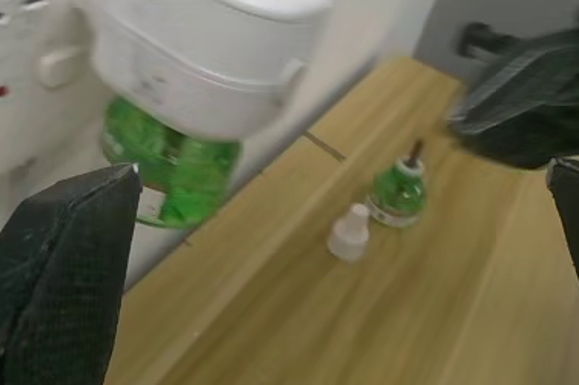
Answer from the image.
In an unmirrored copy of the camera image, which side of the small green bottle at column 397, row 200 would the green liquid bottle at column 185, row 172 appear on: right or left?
left

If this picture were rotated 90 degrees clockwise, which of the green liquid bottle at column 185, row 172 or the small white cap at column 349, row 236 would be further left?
the small white cap

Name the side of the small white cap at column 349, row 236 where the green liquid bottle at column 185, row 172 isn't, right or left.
right

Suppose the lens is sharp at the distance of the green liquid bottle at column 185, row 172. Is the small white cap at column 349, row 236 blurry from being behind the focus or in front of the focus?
behind the focus

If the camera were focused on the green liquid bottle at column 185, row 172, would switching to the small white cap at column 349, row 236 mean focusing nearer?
no

